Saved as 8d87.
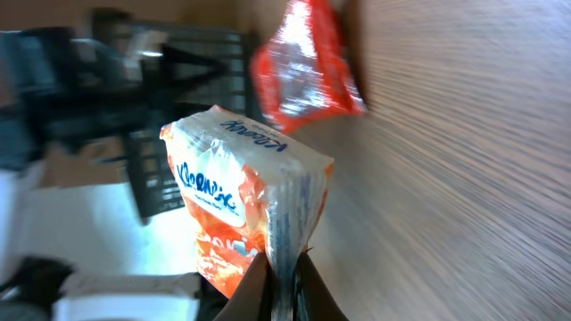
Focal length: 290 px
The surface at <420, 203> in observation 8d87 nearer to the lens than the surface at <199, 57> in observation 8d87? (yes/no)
yes
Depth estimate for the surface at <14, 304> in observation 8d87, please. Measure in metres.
I'd say 0.367 meters.
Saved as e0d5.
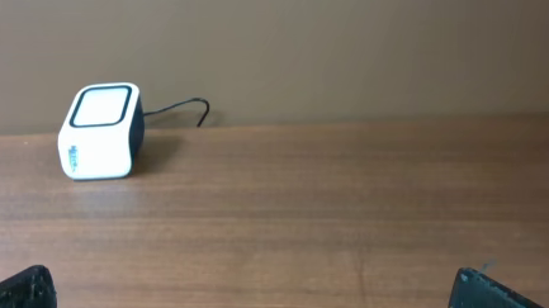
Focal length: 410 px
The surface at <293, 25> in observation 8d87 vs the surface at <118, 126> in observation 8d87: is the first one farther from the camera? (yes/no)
no
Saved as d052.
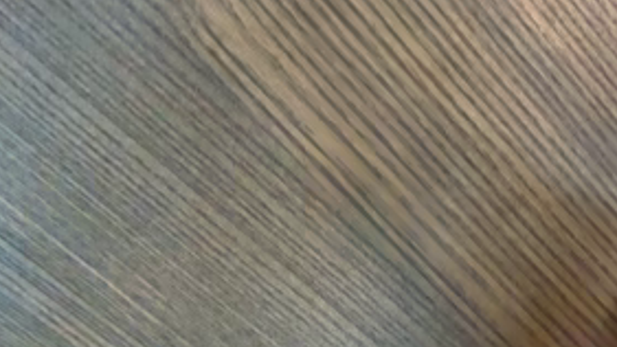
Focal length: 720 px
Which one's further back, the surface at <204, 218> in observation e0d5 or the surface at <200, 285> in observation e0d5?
That's the surface at <204, 218> in observation e0d5.
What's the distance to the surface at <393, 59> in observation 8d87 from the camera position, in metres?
Looks like 0.172 meters.
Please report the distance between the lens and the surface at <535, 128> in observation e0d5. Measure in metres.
That's 0.579 meters.
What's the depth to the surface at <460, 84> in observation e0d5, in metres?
Somewhere near 0.615 meters.
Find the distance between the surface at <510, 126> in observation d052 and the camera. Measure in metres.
0.168 meters, roughly.
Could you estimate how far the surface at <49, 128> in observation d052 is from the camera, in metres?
It's about 0.165 meters away.
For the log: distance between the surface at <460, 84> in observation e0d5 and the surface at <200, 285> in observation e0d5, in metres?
My estimate is 0.480 meters.
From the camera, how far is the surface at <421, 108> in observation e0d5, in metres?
Close to 0.632 meters.
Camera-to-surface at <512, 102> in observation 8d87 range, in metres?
0.107 meters.
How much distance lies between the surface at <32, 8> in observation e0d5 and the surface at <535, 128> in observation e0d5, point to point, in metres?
Straight line: 0.727 meters.
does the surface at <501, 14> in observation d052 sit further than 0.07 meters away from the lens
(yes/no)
yes
